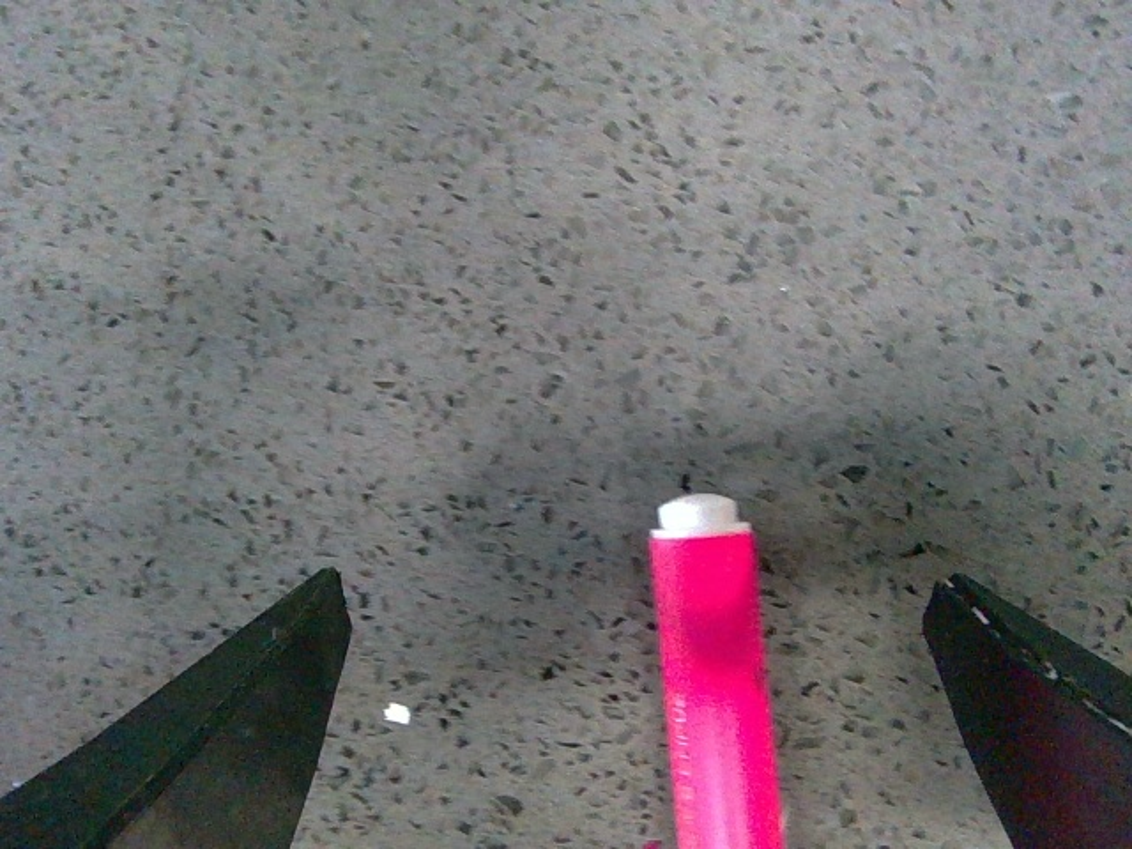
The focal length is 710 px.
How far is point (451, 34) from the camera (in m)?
0.130
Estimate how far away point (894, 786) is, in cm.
10.6
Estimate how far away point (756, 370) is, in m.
0.115
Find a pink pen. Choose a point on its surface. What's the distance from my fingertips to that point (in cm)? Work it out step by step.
Where the fingertips would meet: at (621, 591), depth ≈ 10.0 cm
Pink pen: at (704, 575), depth ≈ 10.2 cm
Forward = object depth − fingertip depth = 10.2 − 10.0 = 0.2 cm
Right of the fingertips ≈ 1.2 cm
Down from the fingertips ≈ -0.2 cm
Total distance = √(forward² + right² + down²) = √(0.2² + 1.2² + (-0.2)²) = 1.2 cm
